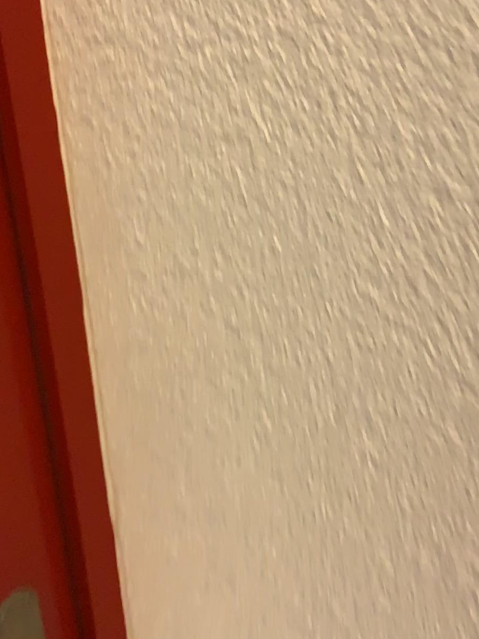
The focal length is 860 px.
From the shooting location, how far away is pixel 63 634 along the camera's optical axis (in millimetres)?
648

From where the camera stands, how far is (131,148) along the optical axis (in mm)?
461

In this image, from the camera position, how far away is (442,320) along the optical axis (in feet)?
1.23

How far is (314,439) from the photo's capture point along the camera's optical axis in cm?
45

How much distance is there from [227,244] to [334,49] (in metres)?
0.12

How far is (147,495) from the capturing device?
0.60 meters

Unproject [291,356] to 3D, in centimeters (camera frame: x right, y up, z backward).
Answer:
(3, -2, -44)

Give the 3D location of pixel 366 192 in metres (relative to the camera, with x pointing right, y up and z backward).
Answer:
(0.06, 0.06, -0.38)

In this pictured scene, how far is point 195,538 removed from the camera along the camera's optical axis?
22.3 inches

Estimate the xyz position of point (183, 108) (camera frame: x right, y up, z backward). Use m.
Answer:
(-0.03, 0.10, -0.42)

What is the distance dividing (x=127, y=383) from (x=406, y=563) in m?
0.20

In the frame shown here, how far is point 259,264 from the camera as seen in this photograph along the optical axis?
0.43 meters

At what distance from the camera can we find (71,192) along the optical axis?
0.52 meters

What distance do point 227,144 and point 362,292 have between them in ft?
0.32

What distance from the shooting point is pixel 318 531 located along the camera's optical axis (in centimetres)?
47
